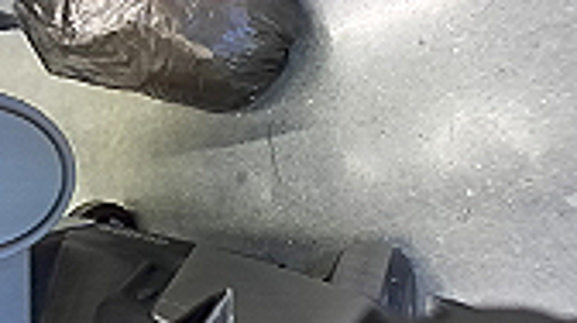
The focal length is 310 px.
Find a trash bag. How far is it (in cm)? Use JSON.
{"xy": [190, 53], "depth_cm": 36.9}
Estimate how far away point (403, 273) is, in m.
0.325
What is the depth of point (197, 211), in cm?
59.2
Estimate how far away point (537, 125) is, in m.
0.328
